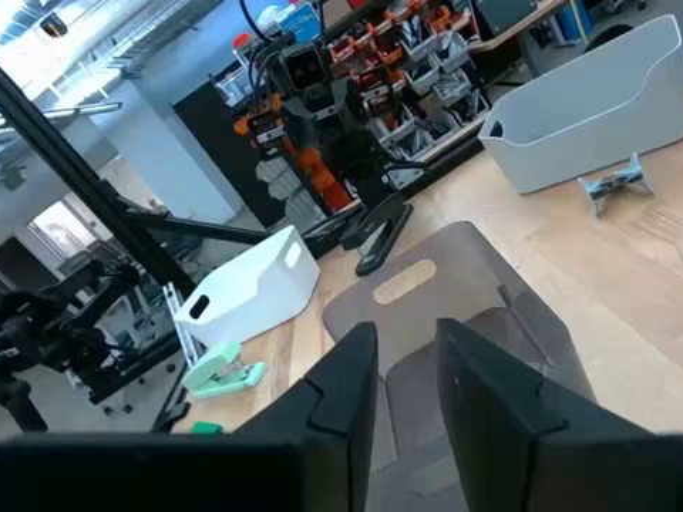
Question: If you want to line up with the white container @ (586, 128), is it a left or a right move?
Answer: Right, as far as I can tell.

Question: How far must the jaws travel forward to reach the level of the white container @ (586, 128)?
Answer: About 359mm.

